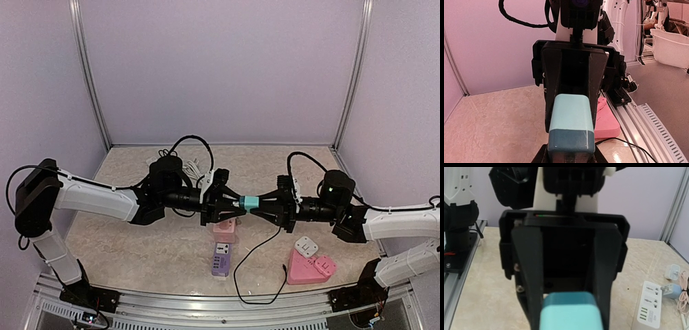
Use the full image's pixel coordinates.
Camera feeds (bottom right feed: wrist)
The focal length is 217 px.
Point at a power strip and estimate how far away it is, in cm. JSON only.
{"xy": [649, 310], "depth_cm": 42.7}
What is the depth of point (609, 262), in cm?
13.2
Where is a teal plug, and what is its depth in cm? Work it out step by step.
Position in the image: (572, 323)
Endpoints: (539, 321), (601, 321)
Apparent size = 601 - 539 = 62 px
Physical size: about 2.6 cm
Distance from the camera = focal length * physical size / apparent size = 217 * 2.6 / 62 = 9.1 cm
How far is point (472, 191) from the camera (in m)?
0.456
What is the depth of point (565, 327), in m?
0.082
